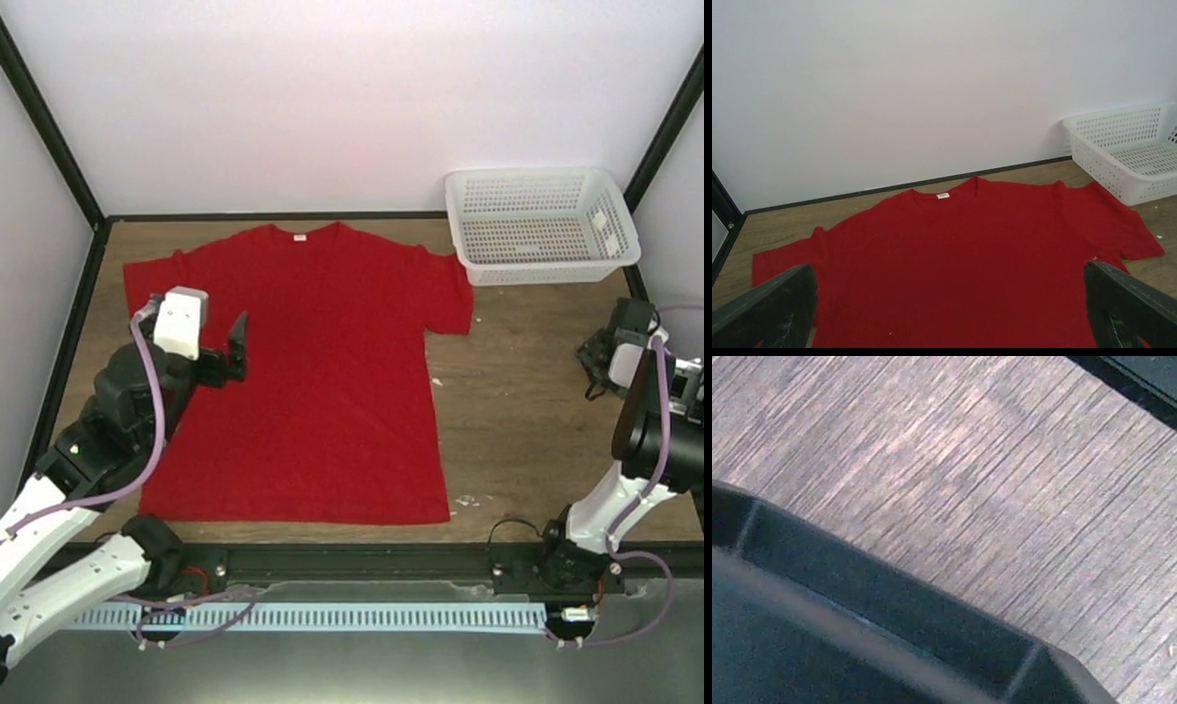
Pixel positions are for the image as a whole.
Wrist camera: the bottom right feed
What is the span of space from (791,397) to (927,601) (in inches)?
2.10

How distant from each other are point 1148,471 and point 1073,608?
30 millimetres

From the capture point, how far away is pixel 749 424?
0.371 feet

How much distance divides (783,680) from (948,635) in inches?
2.50

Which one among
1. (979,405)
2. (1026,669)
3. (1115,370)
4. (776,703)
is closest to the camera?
(776,703)

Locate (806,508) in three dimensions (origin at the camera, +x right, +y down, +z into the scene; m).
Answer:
(-0.028, -0.004, 0.109)

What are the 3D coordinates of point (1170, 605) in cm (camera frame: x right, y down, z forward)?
(4.1, 1.4, 10.6)

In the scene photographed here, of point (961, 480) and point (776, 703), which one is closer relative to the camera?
point (776, 703)

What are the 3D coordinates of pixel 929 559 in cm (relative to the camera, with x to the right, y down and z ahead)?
(-0.3, 0.6, 10.7)

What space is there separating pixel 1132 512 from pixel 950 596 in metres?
0.039

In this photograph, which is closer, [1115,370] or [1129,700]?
[1129,700]

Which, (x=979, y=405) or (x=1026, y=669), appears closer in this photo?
(x=1026, y=669)

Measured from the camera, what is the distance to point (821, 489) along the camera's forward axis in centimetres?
11.0

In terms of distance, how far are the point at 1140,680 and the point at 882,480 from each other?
0.060 metres

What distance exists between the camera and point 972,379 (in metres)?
0.115

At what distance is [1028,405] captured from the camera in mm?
114

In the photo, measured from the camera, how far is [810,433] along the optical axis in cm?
11.2

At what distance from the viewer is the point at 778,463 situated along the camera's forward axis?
4.37 inches

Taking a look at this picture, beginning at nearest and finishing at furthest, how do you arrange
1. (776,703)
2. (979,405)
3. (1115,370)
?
(776,703)
(979,405)
(1115,370)

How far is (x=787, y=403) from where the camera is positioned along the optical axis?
114mm

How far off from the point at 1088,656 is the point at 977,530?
31 mm

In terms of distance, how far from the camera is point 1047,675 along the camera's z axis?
8.2cm

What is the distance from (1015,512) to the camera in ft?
0.358
